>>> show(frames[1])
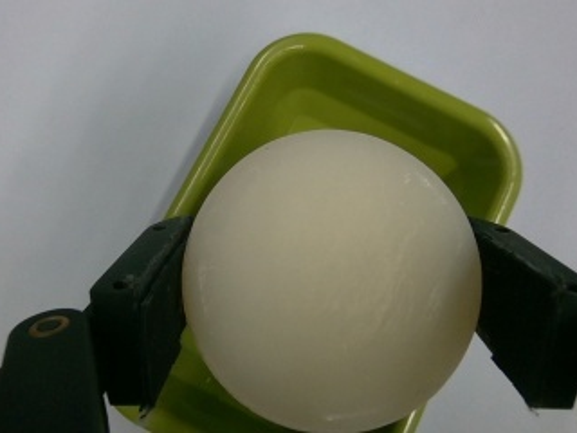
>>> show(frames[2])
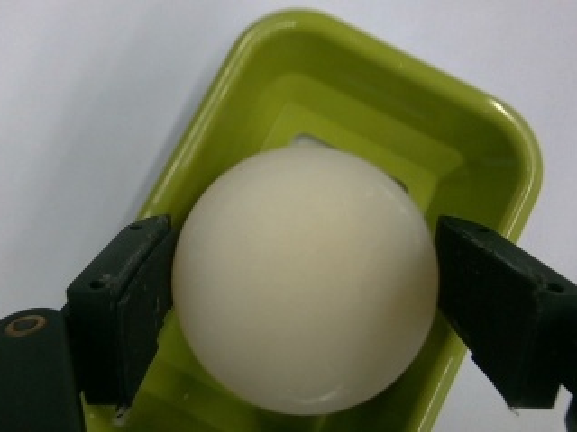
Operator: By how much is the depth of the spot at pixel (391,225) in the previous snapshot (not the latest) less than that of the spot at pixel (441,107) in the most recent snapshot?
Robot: 1.7 inches
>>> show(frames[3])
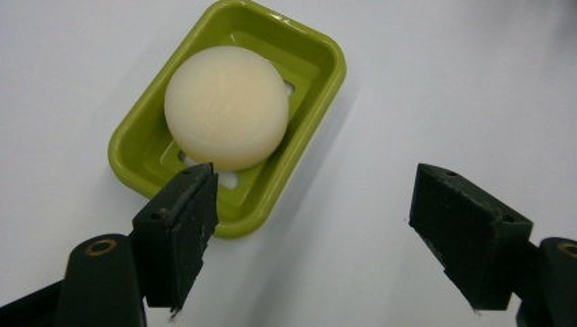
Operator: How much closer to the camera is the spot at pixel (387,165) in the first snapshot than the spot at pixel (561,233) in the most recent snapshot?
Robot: 4.2 inches
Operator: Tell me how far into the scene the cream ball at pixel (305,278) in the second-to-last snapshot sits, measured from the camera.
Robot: ~3.0 inches
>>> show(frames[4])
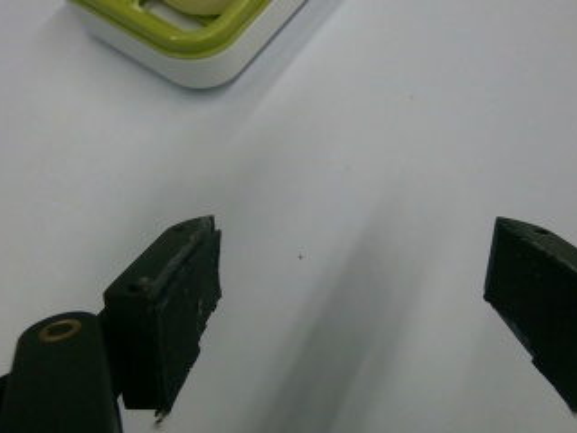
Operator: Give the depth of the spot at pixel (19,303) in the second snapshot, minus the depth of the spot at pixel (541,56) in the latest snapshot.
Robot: -2.7 inches
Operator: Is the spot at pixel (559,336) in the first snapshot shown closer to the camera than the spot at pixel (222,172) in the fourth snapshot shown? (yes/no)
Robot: Yes
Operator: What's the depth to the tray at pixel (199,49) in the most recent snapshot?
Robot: ~6.3 inches
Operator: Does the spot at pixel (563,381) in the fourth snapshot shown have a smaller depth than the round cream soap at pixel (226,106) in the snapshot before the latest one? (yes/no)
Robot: Yes
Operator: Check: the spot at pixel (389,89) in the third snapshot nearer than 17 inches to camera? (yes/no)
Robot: Yes
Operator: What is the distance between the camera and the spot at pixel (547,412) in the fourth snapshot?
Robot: ~5.6 inches
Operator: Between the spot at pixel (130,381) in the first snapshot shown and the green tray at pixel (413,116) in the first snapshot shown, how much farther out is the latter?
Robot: ~2.7 inches
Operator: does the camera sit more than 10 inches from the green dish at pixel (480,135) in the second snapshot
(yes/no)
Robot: No
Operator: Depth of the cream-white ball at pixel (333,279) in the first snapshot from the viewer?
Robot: ~3.0 inches
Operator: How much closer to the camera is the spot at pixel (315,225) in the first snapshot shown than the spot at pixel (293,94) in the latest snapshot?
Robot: 4.6 inches
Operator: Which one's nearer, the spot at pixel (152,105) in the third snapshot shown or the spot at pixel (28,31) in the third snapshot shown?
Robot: The spot at pixel (152,105) in the third snapshot shown
